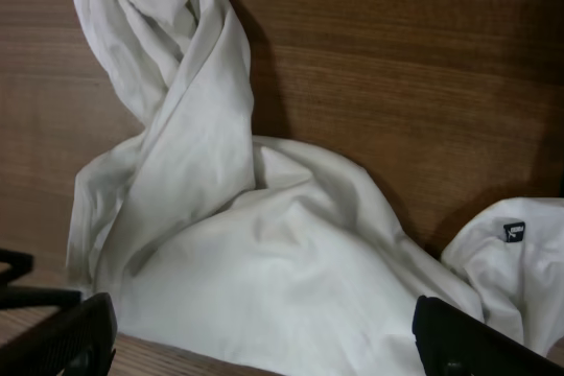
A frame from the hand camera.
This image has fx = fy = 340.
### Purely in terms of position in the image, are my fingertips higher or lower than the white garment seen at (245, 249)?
lower

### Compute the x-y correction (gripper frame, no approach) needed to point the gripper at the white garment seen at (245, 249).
left: 1.8 centimeters, then down: 6.6 centimeters

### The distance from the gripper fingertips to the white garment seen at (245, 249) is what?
14.2 centimeters

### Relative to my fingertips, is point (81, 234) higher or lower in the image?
higher

